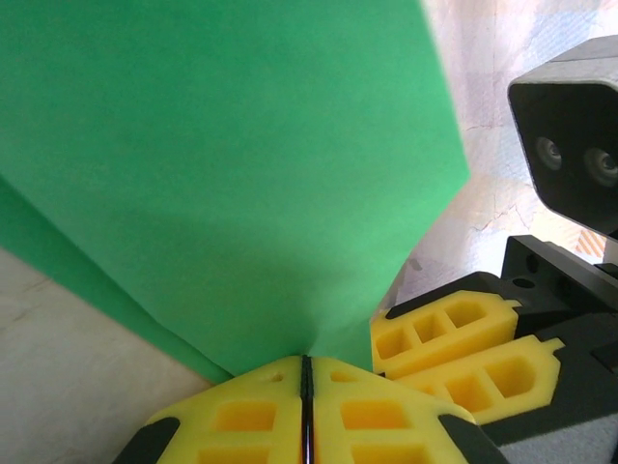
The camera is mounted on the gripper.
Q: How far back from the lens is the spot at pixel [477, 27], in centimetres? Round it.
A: 12 cm.
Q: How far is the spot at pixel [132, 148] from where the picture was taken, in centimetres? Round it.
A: 6 cm.
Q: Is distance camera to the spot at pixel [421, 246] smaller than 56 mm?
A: No.
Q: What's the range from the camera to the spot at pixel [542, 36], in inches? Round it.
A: 7 in.
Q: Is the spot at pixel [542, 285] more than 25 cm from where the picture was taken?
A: No.
